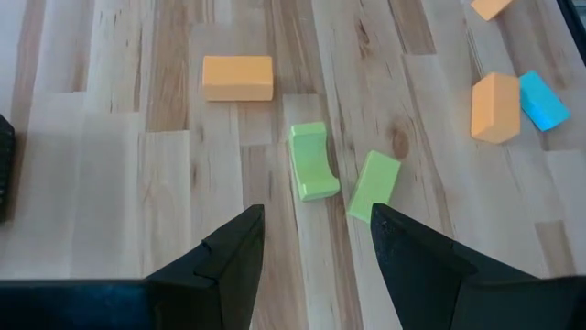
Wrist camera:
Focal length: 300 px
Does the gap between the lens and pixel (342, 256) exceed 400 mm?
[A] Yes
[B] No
[B]

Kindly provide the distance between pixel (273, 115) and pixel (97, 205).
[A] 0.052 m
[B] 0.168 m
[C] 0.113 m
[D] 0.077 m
[B]

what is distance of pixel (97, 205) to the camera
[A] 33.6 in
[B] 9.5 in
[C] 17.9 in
[B]

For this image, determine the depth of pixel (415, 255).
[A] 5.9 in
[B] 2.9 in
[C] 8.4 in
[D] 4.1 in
[B]

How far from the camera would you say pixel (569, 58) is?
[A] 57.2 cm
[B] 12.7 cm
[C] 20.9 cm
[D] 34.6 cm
[D]

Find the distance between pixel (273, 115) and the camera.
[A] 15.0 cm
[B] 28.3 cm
[B]

